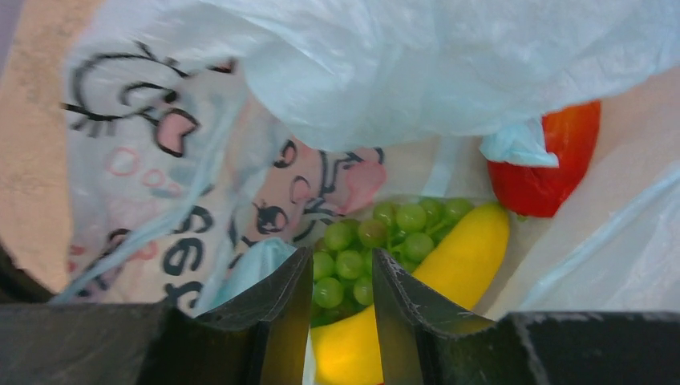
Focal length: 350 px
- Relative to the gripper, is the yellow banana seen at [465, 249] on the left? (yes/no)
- no
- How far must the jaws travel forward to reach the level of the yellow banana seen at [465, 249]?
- 27 millimetres
